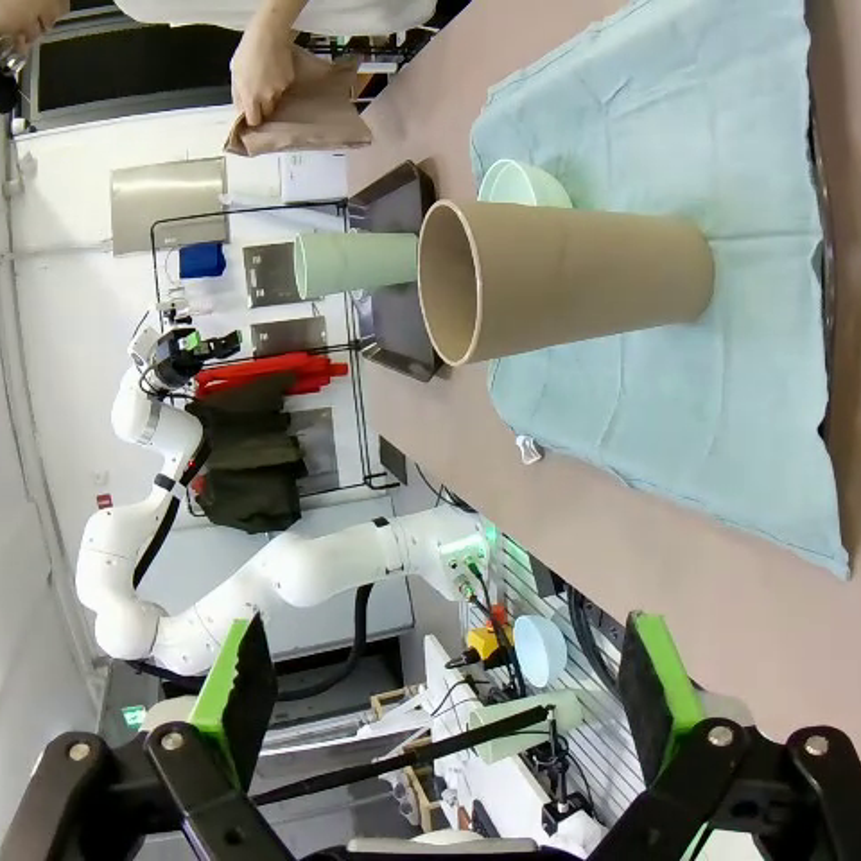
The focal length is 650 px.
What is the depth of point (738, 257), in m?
0.330
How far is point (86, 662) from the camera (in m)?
4.146
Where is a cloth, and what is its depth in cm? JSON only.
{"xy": [669, 108], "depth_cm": 34.4}
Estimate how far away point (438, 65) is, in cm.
67.1
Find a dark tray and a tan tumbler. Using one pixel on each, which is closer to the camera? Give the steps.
Dark tray: pixel (395, 205), depth ≈ 88.2 cm
Tan tumbler: pixel (519, 278), depth ≈ 29.8 cm
Comparison: 29.8 < 88.2
Closer to the camera: tan tumbler
